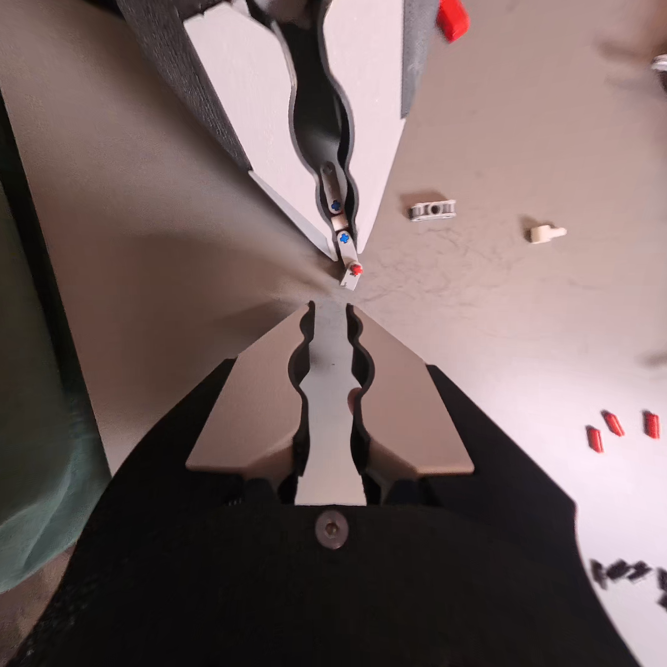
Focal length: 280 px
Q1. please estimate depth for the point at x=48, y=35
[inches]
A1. 5.9 inches

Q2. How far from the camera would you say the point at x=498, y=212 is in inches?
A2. 6.1 inches

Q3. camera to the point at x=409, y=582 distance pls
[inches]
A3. 1.7 inches

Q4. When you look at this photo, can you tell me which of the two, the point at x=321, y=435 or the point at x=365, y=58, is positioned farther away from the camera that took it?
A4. the point at x=321, y=435

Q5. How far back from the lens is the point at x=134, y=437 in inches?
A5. 7.3 inches

